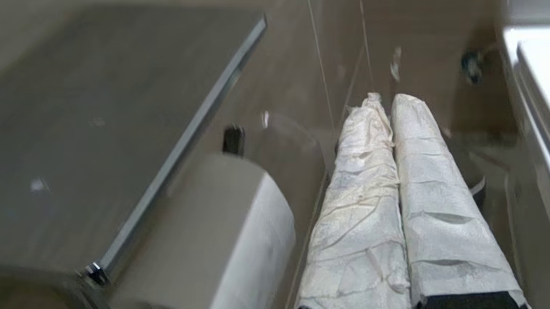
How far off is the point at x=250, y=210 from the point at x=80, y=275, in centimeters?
14.0 cm

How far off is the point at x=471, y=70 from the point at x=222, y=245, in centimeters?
90.0 cm

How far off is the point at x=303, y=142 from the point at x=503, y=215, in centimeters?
54.5 cm

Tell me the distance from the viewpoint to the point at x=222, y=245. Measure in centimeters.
25.6 cm

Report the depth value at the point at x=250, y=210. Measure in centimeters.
27.5 cm

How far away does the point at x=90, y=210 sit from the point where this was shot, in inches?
6.2 in

